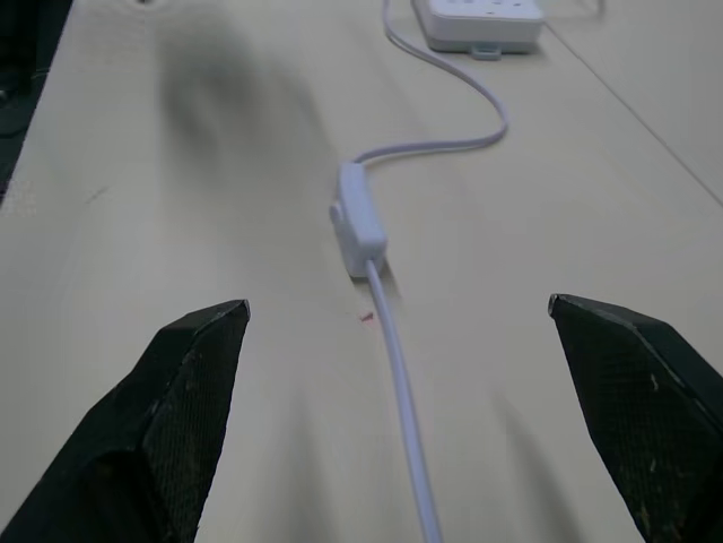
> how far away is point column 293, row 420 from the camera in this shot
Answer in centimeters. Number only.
16.8
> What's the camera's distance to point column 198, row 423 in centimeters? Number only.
7.2
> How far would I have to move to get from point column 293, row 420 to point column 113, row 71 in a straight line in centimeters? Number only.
26.4
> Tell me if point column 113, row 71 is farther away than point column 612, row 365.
Yep
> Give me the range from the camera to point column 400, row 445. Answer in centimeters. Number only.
16.6
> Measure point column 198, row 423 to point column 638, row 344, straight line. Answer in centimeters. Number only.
7.3
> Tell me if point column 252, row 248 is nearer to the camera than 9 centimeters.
Nope
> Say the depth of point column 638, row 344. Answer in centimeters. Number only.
7.1
